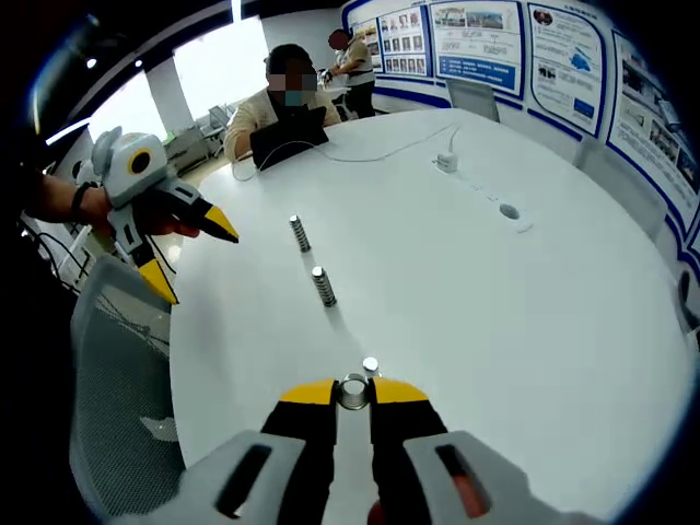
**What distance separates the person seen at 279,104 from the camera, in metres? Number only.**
0.72

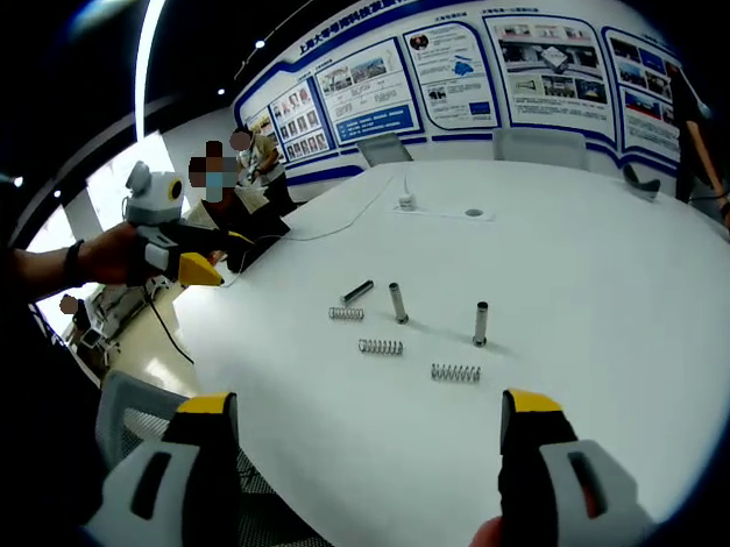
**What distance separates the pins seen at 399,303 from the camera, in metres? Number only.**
0.29

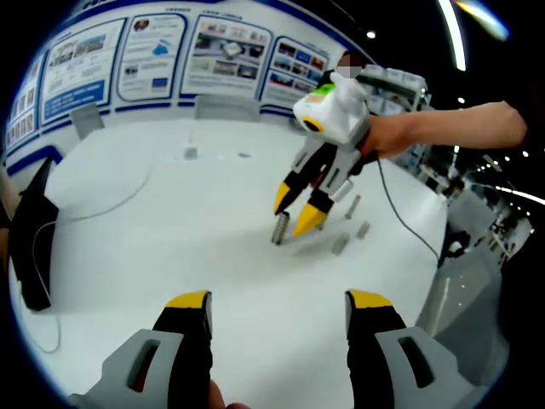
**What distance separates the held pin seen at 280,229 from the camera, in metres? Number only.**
0.26

